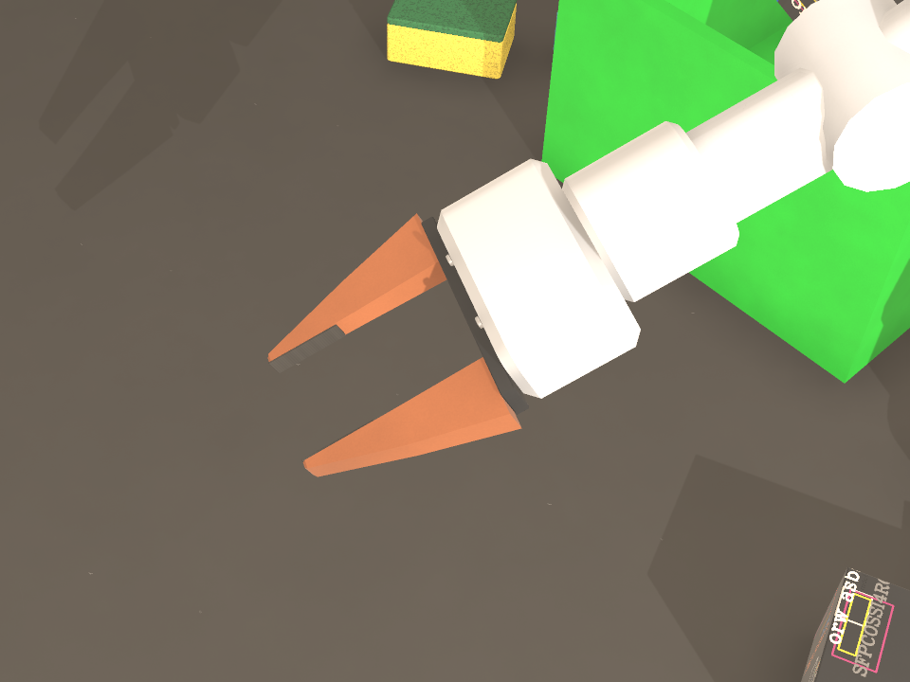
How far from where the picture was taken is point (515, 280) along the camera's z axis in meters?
0.512

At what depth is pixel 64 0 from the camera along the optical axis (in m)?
1.042

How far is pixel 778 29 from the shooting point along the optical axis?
3.416ft

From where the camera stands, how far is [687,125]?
79.8 centimetres

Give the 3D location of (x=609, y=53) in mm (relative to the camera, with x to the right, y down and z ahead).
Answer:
(95, -177, 818)

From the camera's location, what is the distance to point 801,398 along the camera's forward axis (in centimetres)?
80.1

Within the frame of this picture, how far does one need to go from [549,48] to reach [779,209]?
1.015 feet

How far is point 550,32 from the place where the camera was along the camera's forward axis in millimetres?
1035

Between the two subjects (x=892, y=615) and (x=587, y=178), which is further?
(x=892, y=615)

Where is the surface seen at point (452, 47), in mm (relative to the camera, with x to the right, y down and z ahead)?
(-2, -216, 980)

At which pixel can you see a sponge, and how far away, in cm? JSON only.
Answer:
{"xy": [452, 34], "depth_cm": 97.1}

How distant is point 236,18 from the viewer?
1.034 m

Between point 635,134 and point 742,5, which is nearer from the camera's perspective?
point 635,134

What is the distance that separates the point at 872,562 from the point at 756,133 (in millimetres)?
320

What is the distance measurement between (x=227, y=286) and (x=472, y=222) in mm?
347

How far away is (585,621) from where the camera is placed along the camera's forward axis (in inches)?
27.41

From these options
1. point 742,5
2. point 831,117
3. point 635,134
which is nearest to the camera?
point 831,117

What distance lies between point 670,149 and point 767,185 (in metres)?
0.040
